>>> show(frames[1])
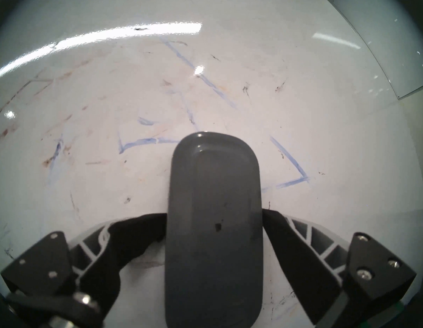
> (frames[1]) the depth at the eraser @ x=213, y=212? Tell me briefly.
9.0 centimeters or so.
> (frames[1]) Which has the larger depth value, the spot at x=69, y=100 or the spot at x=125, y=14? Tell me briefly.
Probably the spot at x=125, y=14.
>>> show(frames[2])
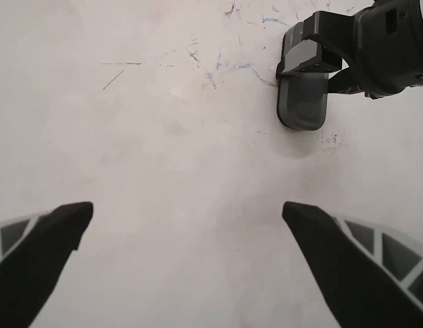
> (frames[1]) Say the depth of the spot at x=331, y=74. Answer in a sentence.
The spot at x=331, y=74 sits about 22.1 centimeters away.
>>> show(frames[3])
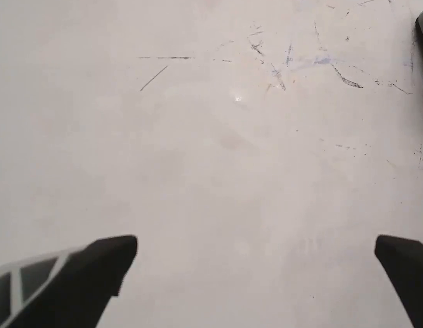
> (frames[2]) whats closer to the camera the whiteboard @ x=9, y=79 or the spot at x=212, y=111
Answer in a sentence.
The closer one is the whiteboard @ x=9, y=79.
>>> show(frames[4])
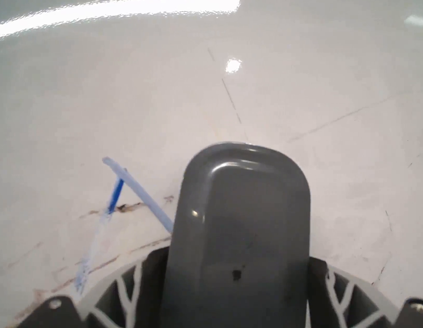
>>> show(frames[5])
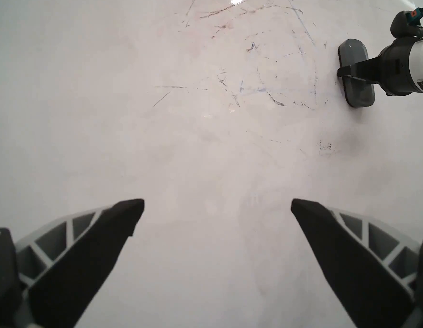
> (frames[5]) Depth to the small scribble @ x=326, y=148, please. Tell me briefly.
36.1 centimeters.
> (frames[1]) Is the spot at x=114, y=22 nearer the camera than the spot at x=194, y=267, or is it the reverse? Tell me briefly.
The spot at x=194, y=267, I think.
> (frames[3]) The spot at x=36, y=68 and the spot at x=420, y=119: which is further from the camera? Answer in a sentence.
That would be the spot at x=420, y=119.
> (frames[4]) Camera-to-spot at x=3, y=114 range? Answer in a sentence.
Its depth is about 12.0 centimeters.
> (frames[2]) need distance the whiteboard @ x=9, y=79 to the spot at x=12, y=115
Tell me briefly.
Best guess: 2.9 centimeters.
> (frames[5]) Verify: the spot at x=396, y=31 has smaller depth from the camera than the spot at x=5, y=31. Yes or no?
no
